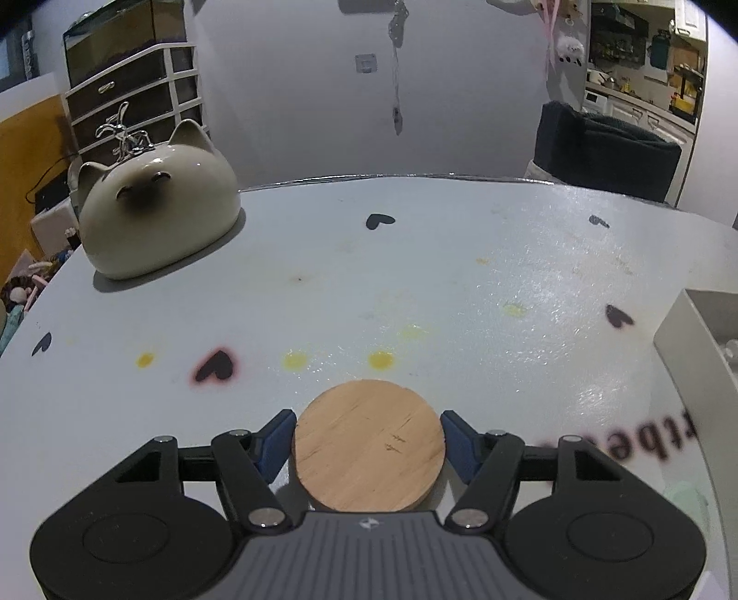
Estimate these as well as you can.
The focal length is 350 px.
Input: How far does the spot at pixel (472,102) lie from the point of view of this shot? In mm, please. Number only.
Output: 767
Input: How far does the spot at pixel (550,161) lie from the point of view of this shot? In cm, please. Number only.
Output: 50
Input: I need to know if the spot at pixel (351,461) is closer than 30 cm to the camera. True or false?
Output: true
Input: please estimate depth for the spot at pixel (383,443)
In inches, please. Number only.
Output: 5
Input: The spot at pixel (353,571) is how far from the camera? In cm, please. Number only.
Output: 5
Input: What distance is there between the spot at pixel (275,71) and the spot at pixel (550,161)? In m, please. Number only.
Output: 0.73
